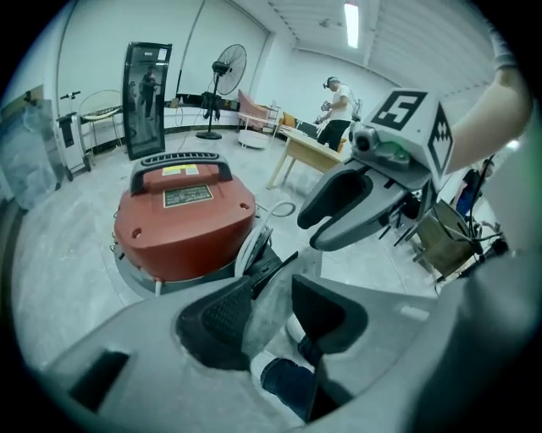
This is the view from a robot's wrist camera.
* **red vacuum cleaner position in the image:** (182, 216)
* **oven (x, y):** Not found.
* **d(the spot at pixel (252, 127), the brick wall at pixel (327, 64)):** Can't see any brick wall.
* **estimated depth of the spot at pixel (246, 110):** 2.12 m.
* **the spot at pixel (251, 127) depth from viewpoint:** 2.72 m.
